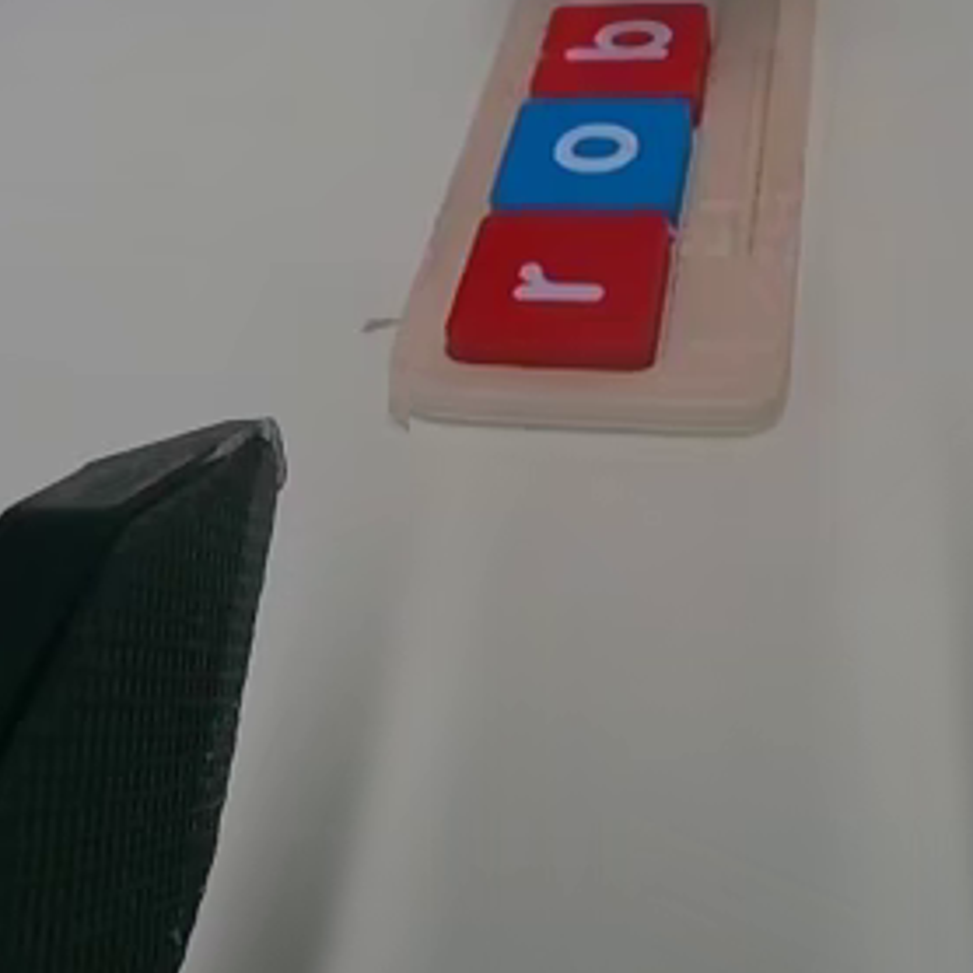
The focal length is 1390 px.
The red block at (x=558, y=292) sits 20.9 centimetres from the camera.
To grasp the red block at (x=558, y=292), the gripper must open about 3.1 centimetres.
